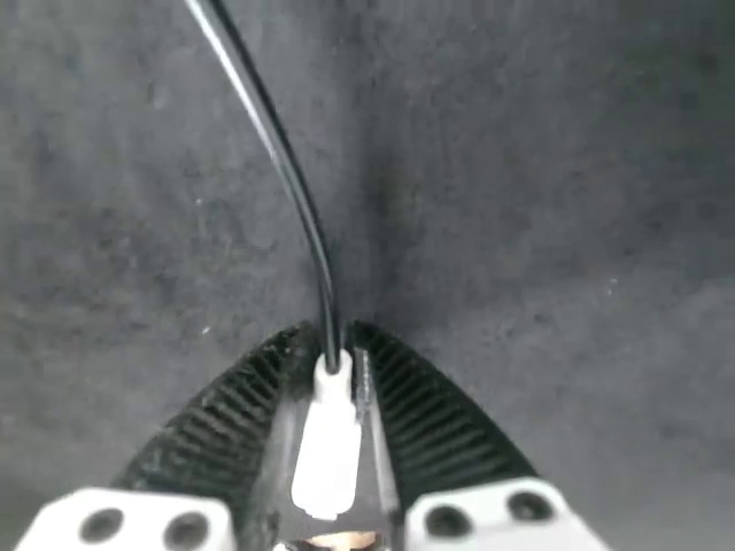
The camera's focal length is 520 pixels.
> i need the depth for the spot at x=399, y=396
10.3 centimetres
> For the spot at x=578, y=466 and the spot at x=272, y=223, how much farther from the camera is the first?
5.9 centimetres
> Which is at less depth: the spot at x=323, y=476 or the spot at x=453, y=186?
the spot at x=453, y=186
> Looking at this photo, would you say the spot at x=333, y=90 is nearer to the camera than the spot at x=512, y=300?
yes
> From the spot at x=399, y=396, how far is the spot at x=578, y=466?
9.5 centimetres
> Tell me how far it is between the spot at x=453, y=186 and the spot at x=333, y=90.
2.9 centimetres
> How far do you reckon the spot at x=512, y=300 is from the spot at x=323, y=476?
6.4 centimetres
